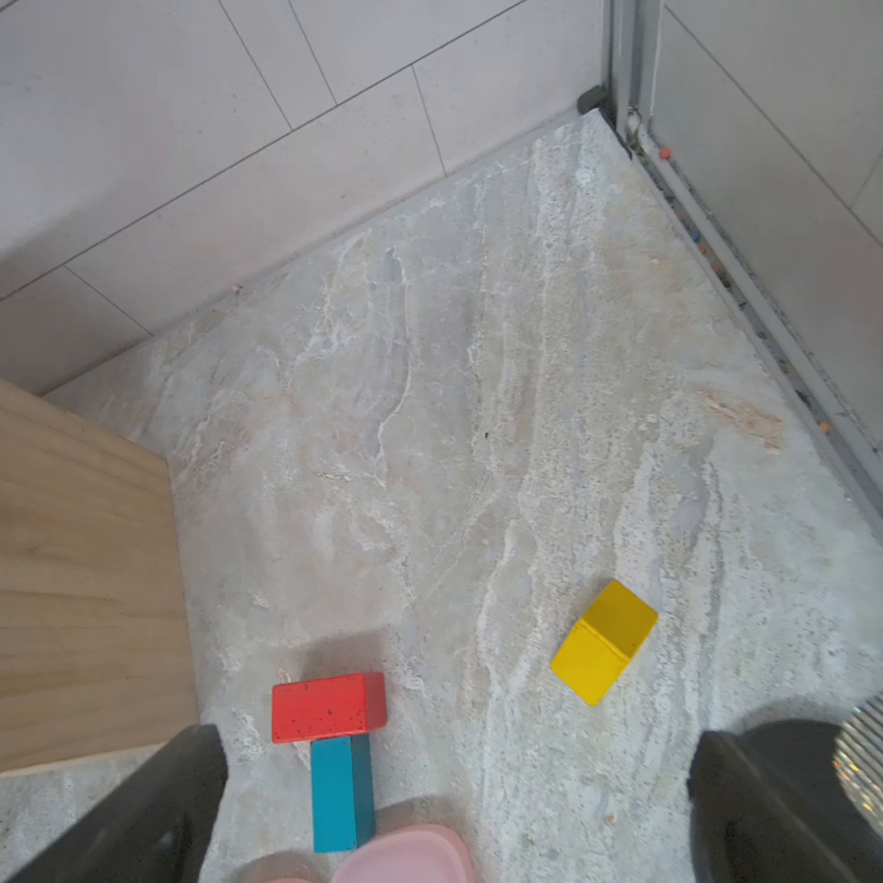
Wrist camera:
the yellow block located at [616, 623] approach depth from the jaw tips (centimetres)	13.3
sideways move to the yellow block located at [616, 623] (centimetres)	8.1 right
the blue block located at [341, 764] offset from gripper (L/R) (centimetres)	6.4 left
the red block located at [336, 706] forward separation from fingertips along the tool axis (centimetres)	12.5
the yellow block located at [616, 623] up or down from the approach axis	down
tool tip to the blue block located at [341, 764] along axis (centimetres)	10.8
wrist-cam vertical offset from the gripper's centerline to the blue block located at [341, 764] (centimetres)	16.7 down
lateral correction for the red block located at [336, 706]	left
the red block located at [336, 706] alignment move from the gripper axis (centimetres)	6.8 left, 14.6 down
